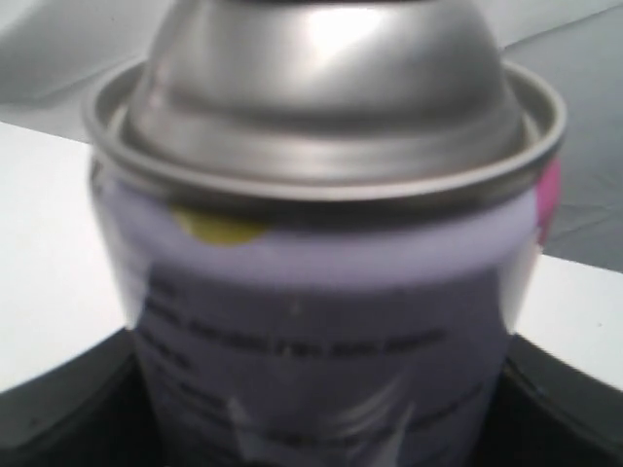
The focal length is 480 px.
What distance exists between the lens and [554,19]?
1.629 ft

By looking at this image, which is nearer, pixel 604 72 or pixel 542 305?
pixel 542 305

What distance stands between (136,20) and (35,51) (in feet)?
0.896

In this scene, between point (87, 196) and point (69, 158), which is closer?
point (87, 196)

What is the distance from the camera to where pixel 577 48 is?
504mm

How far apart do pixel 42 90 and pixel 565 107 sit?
914 millimetres

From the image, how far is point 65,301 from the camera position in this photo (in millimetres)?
335

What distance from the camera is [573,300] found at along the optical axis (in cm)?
29.4

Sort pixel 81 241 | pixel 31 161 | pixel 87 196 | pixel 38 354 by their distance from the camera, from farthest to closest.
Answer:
pixel 31 161 → pixel 87 196 → pixel 81 241 → pixel 38 354

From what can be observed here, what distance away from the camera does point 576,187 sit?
58.7 cm

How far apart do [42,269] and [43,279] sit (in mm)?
14

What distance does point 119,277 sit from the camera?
1.154 ft

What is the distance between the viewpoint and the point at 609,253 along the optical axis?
0.619 meters

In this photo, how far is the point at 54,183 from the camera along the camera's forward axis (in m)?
0.502

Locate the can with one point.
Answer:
(321, 303)

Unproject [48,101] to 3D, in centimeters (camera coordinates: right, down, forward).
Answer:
(-52.0, -22.5, 95.9)

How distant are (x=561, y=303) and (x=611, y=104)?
0.331 metres

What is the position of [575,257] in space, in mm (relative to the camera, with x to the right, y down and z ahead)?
(355, 57, 649)
